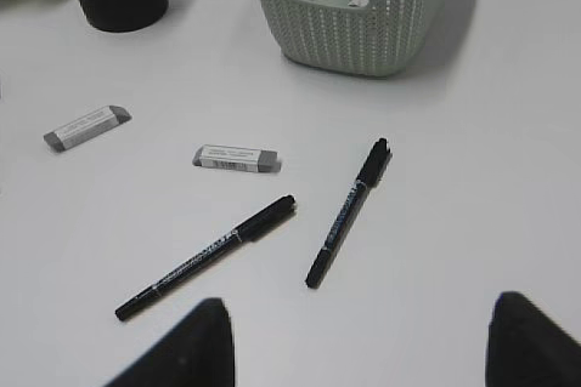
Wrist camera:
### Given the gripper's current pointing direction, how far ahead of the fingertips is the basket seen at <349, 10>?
For the fingertips to be even with the basket seen at <349, 10>, the arm must advance 37.8 centimeters.

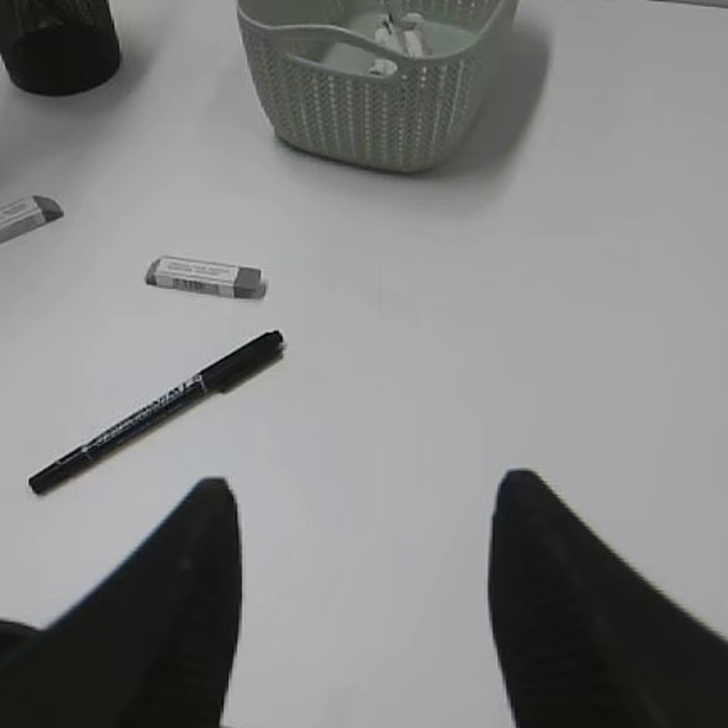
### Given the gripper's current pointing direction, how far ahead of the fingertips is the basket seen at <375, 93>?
For the fingertips to be even with the basket seen at <375, 93>, the arm must advance 38.0 centimeters.

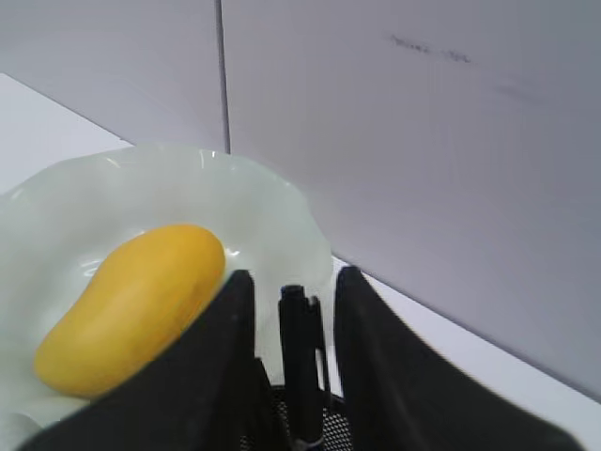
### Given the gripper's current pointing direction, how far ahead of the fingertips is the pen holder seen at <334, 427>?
For the fingertips to be even with the pen holder seen at <334, 427>, the arm must advance 5.4 centimeters.

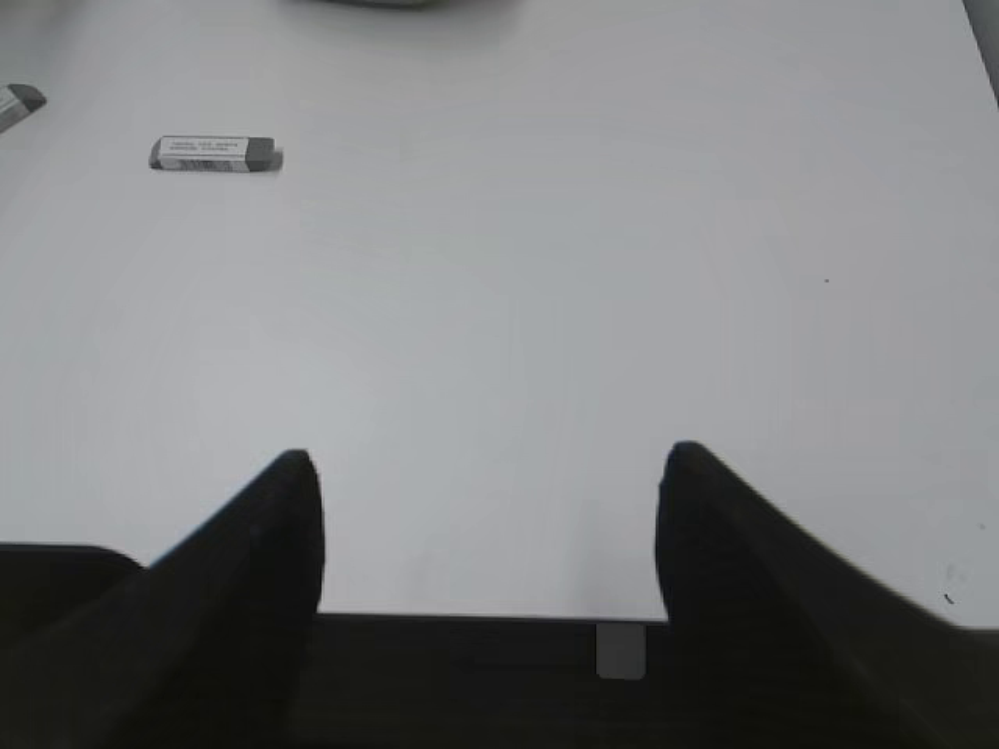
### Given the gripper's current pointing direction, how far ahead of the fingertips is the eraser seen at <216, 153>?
For the fingertips to be even with the eraser seen at <216, 153>, the arm must advance 29.8 centimeters.

